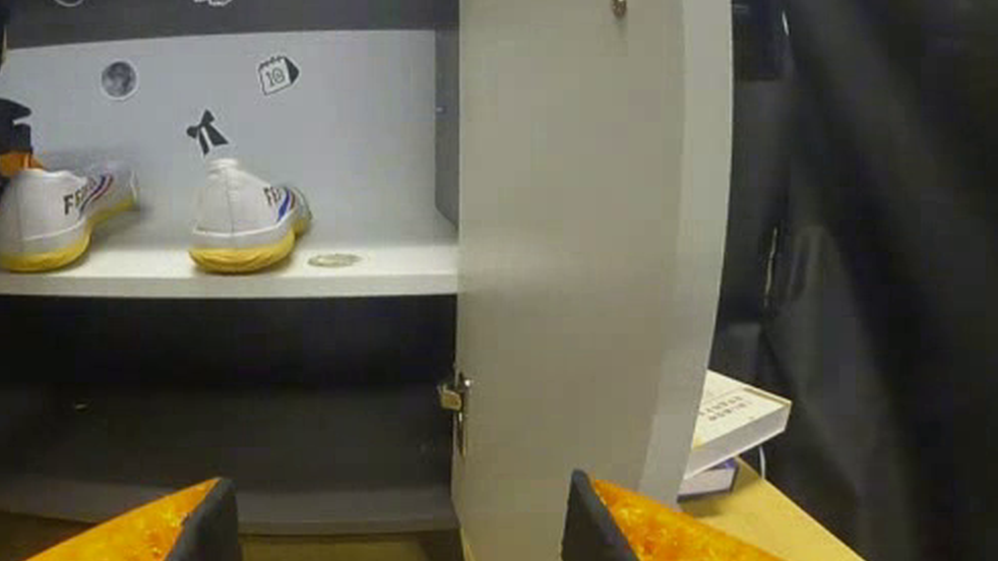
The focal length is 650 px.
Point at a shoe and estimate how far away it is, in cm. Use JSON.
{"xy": [251, 216], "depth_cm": 39.0}
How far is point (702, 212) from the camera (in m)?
0.145
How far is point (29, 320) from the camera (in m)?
0.617
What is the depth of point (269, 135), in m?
0.648
